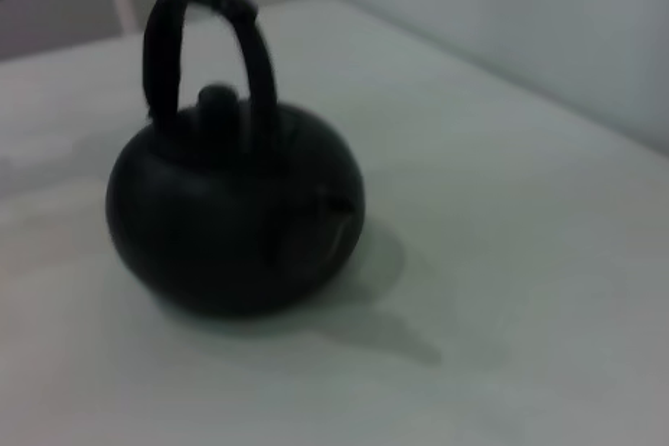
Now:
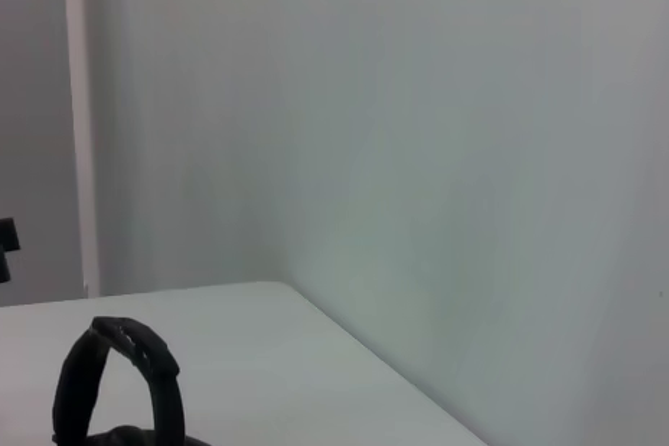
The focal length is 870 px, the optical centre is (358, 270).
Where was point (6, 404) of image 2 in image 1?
[90, 128]
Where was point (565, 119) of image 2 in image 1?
out of view
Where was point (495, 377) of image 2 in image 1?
[560, 33]
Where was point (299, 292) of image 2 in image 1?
[347, 3]
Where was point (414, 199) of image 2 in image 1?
out of view
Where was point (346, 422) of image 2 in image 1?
[415, 104]
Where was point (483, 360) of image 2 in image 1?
[547, 18]
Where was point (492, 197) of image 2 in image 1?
out of view
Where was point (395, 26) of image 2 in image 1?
out of view
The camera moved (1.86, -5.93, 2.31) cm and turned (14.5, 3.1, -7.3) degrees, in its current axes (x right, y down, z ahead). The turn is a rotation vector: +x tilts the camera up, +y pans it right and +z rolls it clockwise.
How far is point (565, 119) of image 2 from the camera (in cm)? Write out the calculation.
Match in image 1: out of view, so can't triangulate
Depth by eye ~ 47.8 cm
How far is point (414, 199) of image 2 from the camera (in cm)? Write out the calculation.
Match in image 1: out of view, so can't triangulate
Depth by eye ~ 62.3 cm
